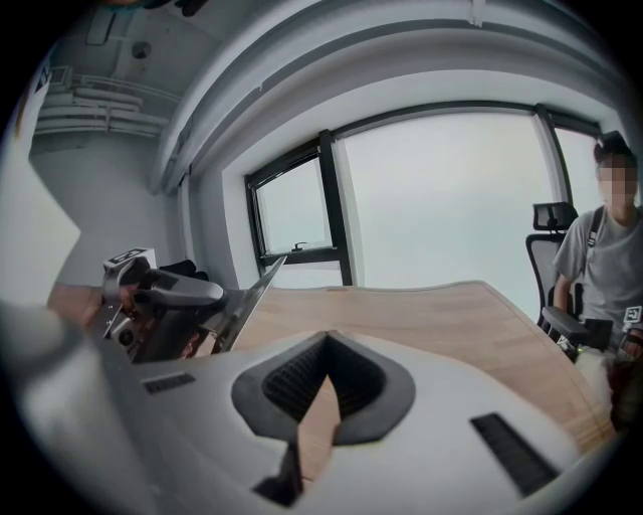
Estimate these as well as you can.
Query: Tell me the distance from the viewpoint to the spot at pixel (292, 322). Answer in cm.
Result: 50.6 centimetres
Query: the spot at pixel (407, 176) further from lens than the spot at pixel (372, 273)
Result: nope
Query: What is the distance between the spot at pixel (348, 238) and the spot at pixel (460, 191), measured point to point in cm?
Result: 78.7 centimetres
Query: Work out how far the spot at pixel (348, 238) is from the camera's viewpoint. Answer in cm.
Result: 101.1 centimetres
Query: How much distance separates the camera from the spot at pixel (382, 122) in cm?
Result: 79.6 centimetres
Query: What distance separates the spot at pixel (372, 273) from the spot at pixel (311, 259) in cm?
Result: 47.1 centimetres
